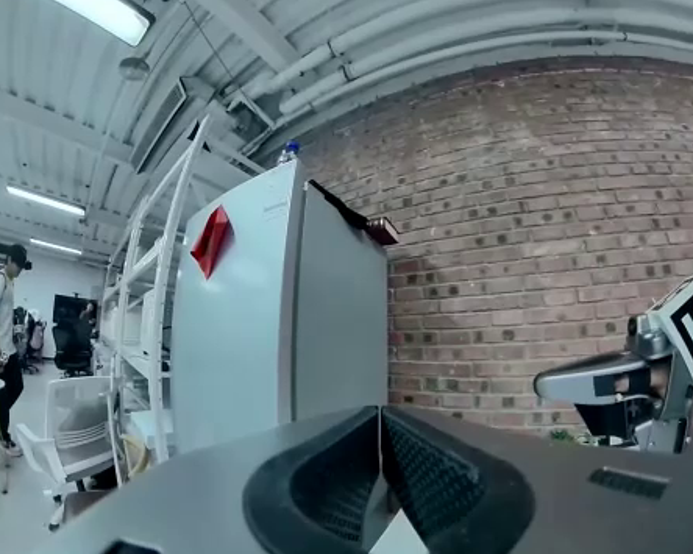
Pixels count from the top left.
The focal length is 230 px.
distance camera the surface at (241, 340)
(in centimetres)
about 44.3cm

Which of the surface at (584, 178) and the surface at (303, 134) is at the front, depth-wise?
the surface at (584, 178)

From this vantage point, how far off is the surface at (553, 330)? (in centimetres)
about 59.6cm

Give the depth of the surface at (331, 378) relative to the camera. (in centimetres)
about 51.9cm

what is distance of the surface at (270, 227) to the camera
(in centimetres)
about 46.5cm

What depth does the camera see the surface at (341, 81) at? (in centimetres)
about 112.5cm

